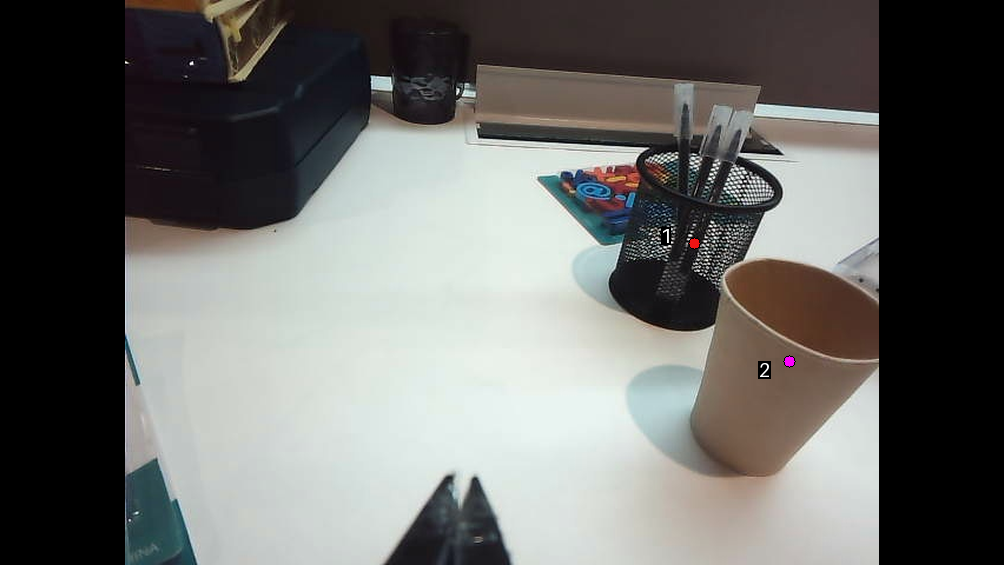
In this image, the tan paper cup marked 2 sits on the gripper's right.
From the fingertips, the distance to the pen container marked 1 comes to 27.0cm.
